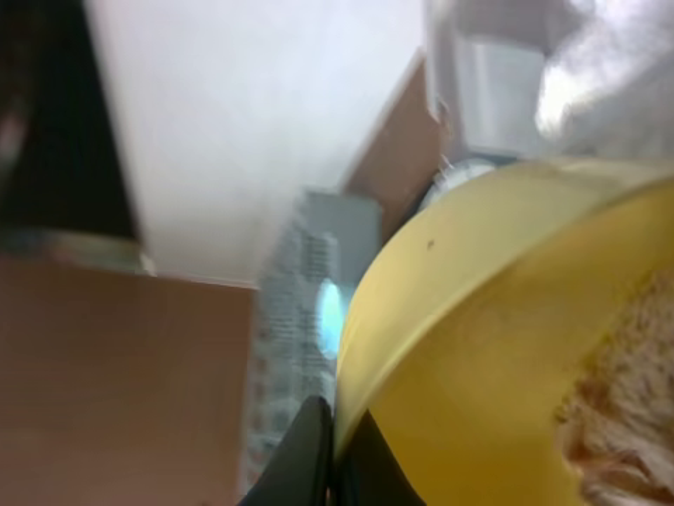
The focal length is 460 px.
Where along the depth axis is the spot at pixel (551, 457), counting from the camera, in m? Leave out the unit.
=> 0.13
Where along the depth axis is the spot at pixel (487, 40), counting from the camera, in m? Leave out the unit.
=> 0.26
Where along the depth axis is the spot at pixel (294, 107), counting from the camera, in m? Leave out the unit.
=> 0.64
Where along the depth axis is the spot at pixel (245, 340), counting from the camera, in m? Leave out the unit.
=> 1.26
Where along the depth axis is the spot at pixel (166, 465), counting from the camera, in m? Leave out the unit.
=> 1.08
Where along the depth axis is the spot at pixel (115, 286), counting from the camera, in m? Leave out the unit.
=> 1.20
